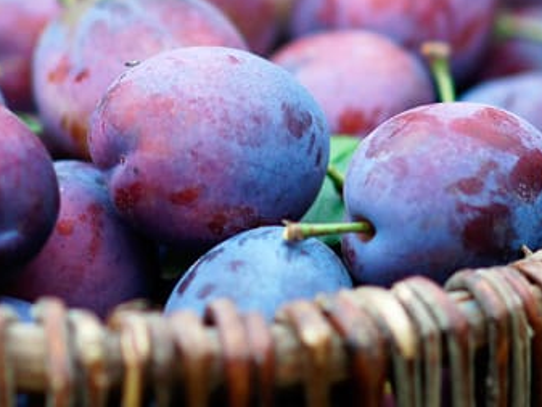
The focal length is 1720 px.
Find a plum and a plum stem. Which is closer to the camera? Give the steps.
Plum: pixel (208, 143), depth ≈ 30.0 cm
Plum stem: pixel (539, 34), depth ≈ 42.8 cm
Depths: 30.0 < 42.8
Answer: plum
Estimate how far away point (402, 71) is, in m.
0.371
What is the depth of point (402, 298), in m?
0.276
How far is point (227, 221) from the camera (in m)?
0.305
